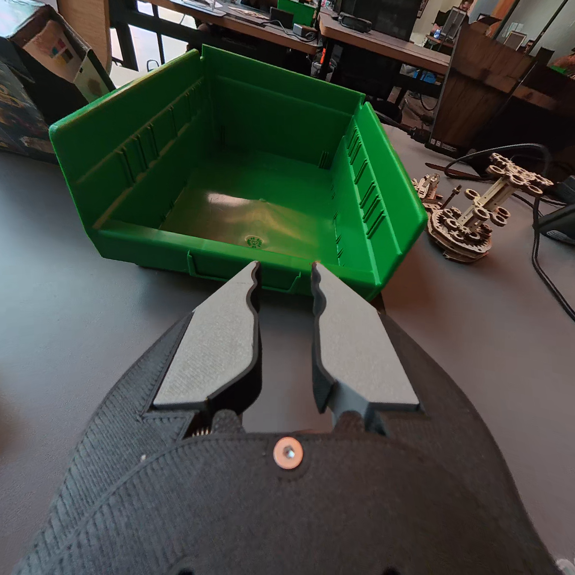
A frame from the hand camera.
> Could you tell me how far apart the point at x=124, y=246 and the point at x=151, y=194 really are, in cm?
7.5 centimetres
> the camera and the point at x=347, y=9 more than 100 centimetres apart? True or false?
True
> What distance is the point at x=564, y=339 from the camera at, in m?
0.223 metres
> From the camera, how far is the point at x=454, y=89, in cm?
44.5 centimetres
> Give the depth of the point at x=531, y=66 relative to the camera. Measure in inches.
18.1 inches
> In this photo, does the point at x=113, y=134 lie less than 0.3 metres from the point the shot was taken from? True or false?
True
